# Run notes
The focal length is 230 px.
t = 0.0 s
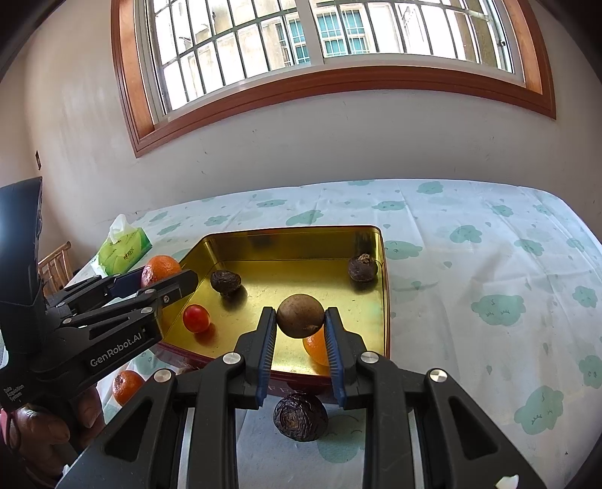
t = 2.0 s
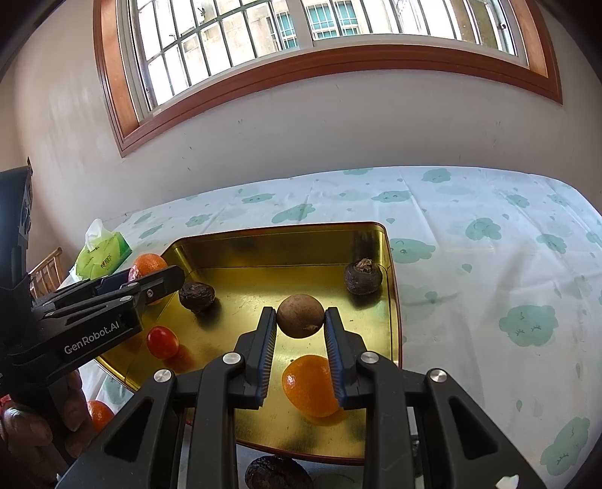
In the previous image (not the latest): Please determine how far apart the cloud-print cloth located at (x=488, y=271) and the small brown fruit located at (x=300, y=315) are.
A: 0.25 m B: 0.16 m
A
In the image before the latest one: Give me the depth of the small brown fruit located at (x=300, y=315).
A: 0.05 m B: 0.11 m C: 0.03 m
B
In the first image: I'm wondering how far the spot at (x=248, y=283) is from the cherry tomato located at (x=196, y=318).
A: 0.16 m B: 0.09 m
B
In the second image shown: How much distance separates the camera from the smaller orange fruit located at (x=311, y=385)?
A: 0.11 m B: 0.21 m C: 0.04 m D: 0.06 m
A
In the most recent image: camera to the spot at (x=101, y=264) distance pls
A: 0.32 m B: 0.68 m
A
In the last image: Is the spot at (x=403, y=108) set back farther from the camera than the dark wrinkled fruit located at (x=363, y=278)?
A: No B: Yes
B
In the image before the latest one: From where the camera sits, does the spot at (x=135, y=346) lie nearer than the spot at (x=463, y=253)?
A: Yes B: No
A
